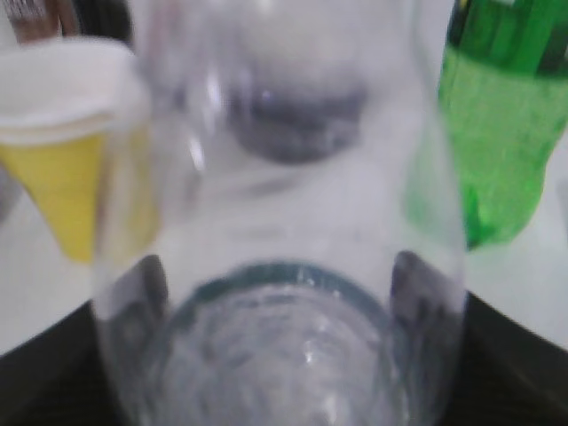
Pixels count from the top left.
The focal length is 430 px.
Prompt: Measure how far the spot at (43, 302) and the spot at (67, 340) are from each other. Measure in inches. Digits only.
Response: 3.7

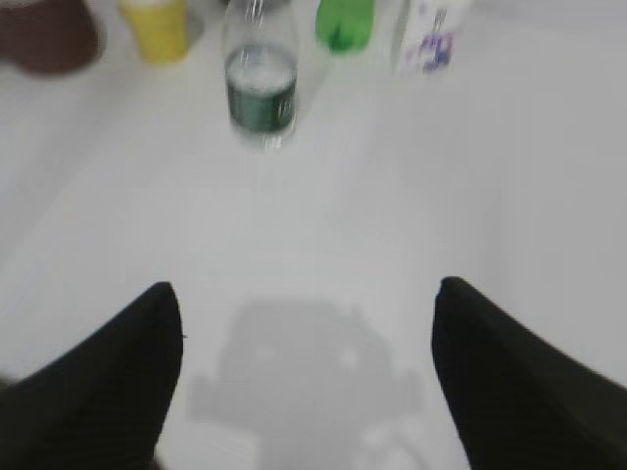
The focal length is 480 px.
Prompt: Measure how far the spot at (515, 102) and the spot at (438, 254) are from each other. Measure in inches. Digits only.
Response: 7.7

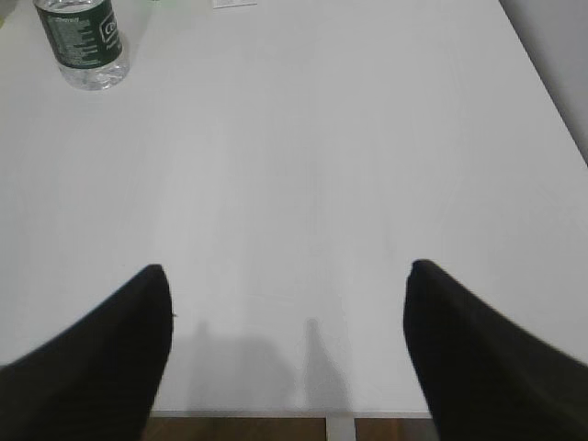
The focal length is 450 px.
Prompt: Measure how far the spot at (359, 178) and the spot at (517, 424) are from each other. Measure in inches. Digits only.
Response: 11.5

